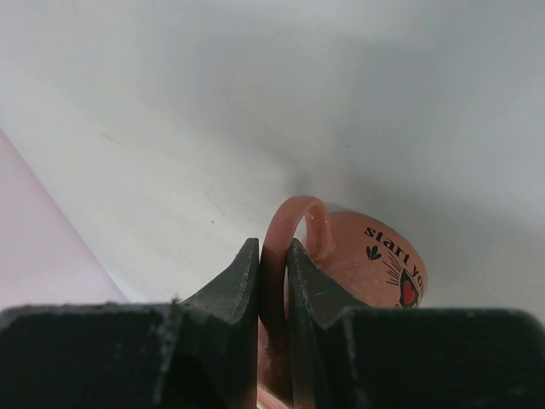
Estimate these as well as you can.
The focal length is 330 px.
> Work out how far pixel (230, 158) is from the camera's viewpoint. Report lengths in cm. Round it. Answer in JSON.
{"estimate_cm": 19}
> Tell me how far into the scene pixel (234, 231) sits, measured from the camera. Report lengths in cm. Round it. Answer in JSON.
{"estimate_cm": 25}
> how far apart pixel (400, 66) and pixel (234, 231)
Report lengths in cm. Round it. Answer in JSON.
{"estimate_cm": 17}
> How far does the camera sit from pixel (448, 112) (cm)? Round it. Answer in JSON.
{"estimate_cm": 11}
> So how far away from us is pixel (400, 66) in this picture (cm)? Round it. Answer in JSON.
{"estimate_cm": 11}
> Order pixel (464, 114) and pixel (48, 187) by distance to the camera: which is closest? Answer in JSON.
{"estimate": "pixel (464, 114)"}
